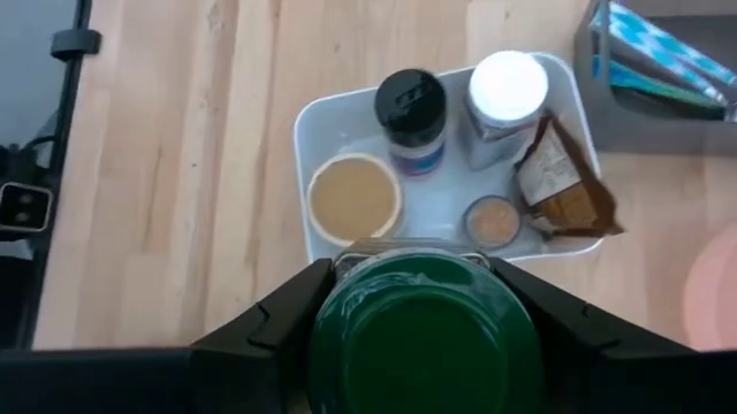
In the wrist cam, what up/down offset separates the end effector's pointing axis from the bin seen at 317,121? Give it in inches. Answer: up by 0.7 inches
The bin seen at 317,121 sits on which side of the fingers, left or right? Answer: left
With 5.1 inches more along my pointing direction, would I still be short of the bin seen at 317,121? True or false? Answer: true
